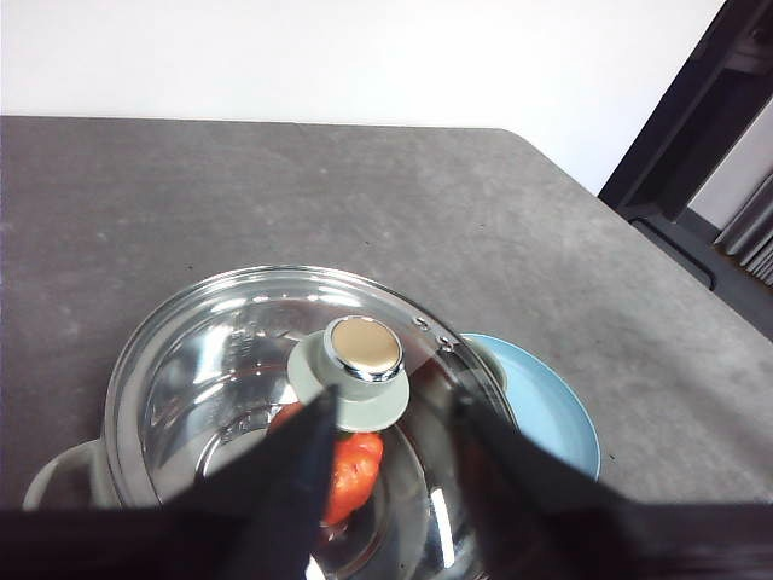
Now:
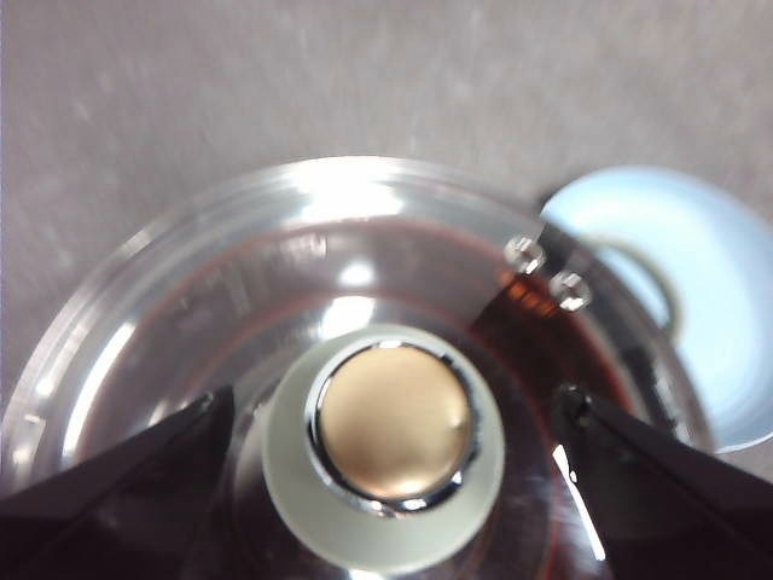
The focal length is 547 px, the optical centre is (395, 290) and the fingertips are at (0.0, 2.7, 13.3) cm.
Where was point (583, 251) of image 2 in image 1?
[453, 329]
